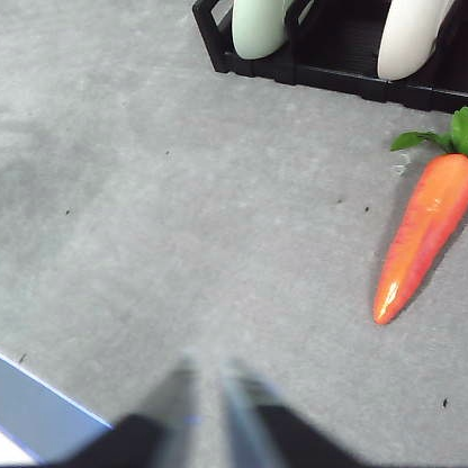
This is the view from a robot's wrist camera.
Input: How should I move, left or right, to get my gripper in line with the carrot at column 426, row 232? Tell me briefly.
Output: Easy: right.
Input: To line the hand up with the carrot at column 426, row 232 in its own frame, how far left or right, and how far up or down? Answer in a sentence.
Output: Move the gripper 15.7 centimeters to the right and 3.7 centimeters down.
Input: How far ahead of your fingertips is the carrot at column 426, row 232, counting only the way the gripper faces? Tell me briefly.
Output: About 23.7 centimeters, forward only.
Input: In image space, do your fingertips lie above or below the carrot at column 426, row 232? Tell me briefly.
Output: In the frame, the fingertips are below the carrot at column 426, row 232.
